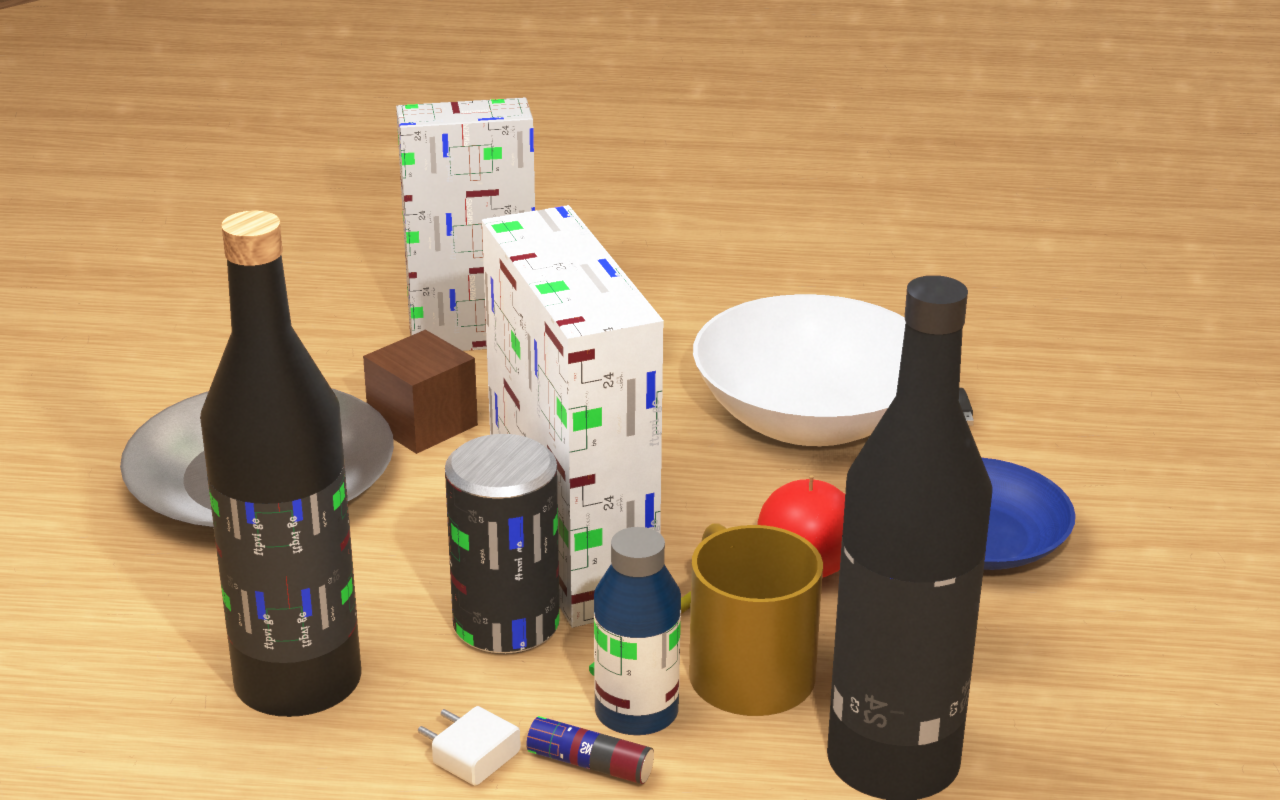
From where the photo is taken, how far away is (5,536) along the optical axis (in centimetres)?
133.6

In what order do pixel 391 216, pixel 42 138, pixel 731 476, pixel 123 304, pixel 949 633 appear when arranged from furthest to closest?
pixel 42 138 > pixel 391 216 > pixel 123 304 > pixel 731 476 > pixel 949 633

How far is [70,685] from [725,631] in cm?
39.2

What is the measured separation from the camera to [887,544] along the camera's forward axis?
1.041m

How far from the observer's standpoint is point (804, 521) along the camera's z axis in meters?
1.265

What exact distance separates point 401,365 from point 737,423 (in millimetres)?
244

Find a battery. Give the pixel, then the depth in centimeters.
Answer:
[590, 750], 113.3 centimeters

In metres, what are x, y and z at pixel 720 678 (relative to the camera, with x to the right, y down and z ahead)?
(0.047, 0.162, 1.179)

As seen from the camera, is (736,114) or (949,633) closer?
(949,633)

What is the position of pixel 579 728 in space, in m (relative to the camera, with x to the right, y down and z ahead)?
(-0.034, 0.185, 1.145)

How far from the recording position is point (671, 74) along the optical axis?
202.3 cm

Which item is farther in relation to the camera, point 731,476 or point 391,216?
point 391,216

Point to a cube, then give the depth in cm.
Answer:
(422,389), 140.4 cm

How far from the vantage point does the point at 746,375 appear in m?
1.493

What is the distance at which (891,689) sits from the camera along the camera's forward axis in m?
1.086

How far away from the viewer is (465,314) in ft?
5.024

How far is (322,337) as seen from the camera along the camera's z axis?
1565mm

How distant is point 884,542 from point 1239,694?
0.301 metres

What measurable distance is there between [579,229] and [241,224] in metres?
0.268
